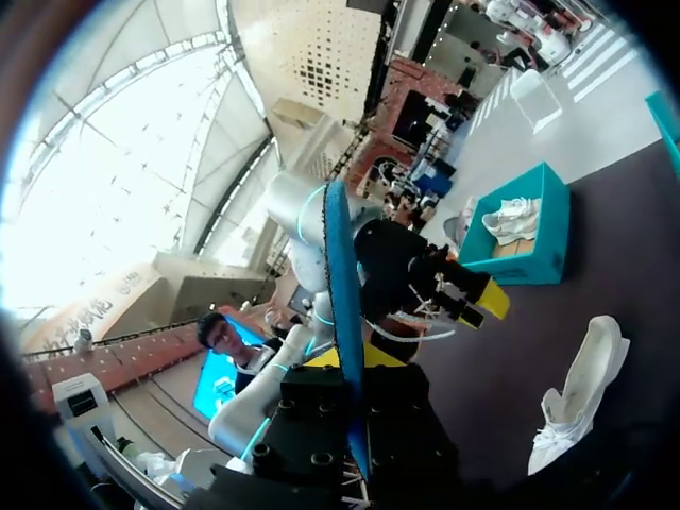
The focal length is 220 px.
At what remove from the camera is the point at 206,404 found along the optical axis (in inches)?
50.05

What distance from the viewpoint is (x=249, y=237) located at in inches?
294.63

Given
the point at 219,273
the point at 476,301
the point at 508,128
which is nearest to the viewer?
the point at 476,301

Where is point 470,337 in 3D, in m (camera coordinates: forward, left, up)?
(0.638, -0.376, -0.251)

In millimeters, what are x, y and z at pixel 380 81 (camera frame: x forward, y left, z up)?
(5204, -769, 5529)

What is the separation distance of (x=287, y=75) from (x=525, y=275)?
894.1 cm

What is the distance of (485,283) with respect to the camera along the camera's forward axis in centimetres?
22.6

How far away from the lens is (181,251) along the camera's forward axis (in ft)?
18.57

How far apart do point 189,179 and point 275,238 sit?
3881mm

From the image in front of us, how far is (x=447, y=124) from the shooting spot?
5421 mm

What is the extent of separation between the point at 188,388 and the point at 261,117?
28.222 ft

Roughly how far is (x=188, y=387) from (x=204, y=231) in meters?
5.95

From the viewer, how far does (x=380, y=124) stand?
21.026 ft

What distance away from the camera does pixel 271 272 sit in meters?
7.76

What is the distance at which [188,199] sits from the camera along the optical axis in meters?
5.21

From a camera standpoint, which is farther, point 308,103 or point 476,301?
point 308,103

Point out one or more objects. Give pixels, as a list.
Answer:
- insole (342, 320)

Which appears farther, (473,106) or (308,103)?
(308,103)
